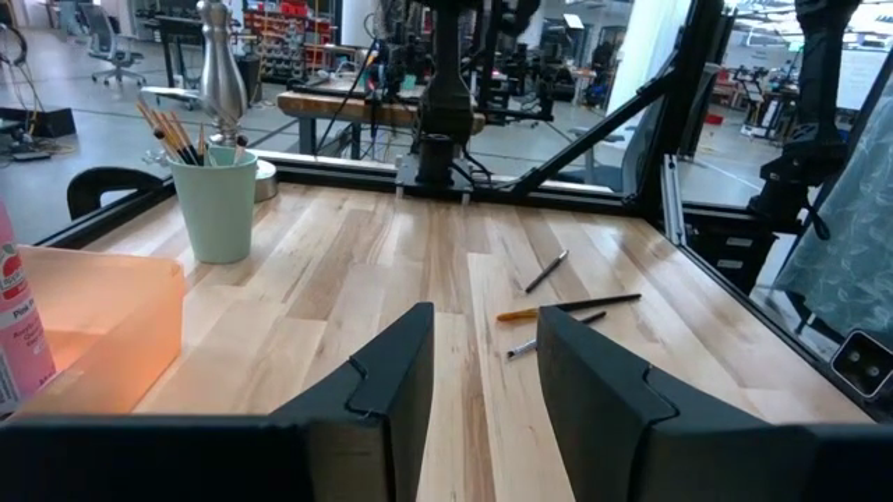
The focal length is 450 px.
Need the left-right offset of the translucent orange tray at (106, 294) wrt the fingertips.
1. right by 27.4 cm
2. left by 27.4 cm
Answer: 2
how far left or right do the fingers have to go to be in line with the green cup at (215, 187)
1. left by 23.7 cm
2. right by 23.7 cm
Answer: 1
How far back from the lens is the green cup at (215, 187)?
1. 43.4 cm
2. 86.9 cm
3. 173.7 cm
Answer: 1
Forward gap along the approach axis between gripper tips and the translucent orange tray at (106, 294)?
1. 14.9 cm
2. 21.5 cm
Answer: 2
